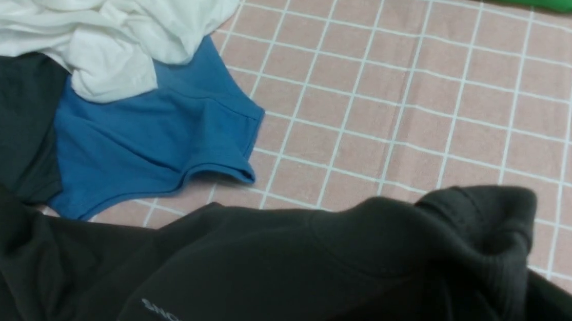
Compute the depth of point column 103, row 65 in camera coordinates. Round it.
In this image, the depth of point column 103, row 65 is roughly 48 cm.
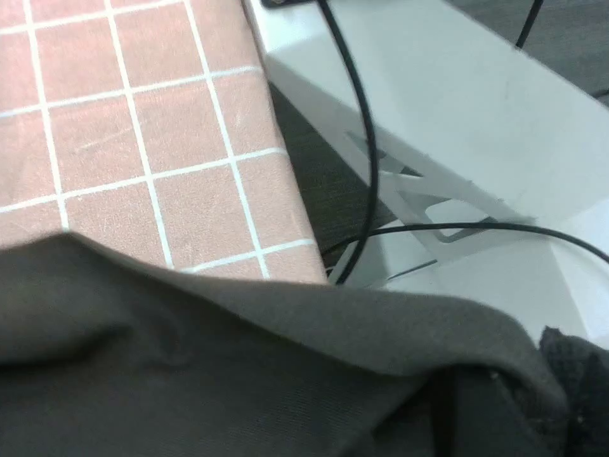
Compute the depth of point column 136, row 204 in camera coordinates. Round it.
In this image, the depth of point column 136, row 204 is roughly 26 cm.
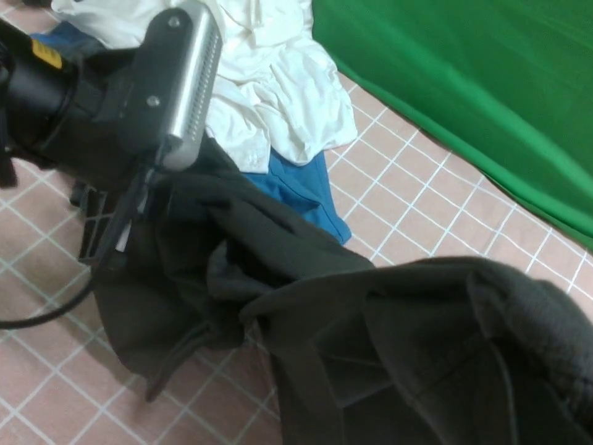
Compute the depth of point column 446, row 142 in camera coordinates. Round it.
In this image, the depth of point column 446, row 142 is roughly 64 cm.
